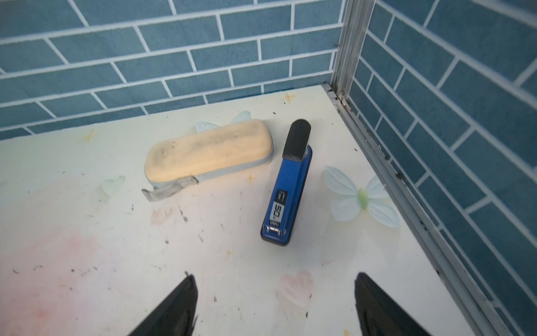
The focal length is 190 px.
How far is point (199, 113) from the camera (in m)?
0.39
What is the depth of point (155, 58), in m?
0.34
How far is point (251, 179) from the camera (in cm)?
28.9
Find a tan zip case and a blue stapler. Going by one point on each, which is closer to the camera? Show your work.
Tan zip case: pixel (209, 151), depth ≈ 26.6 cm
Blue stapler: pixel (290, 189), depth ≈ 23.1 cm
Depths: 23.1 < 26.6
Closer: blue stapler
